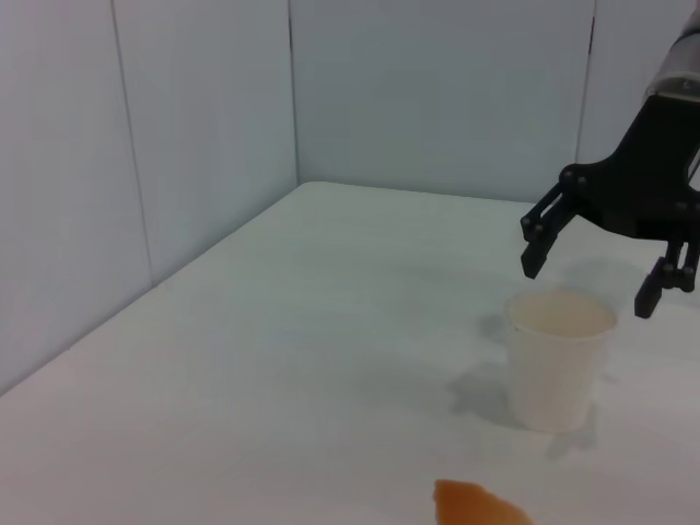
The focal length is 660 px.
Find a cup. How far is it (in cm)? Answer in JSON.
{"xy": [558, 357], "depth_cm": 42.2}
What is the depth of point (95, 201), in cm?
56.2
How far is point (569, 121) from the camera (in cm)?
81.1
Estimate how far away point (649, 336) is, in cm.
58.1
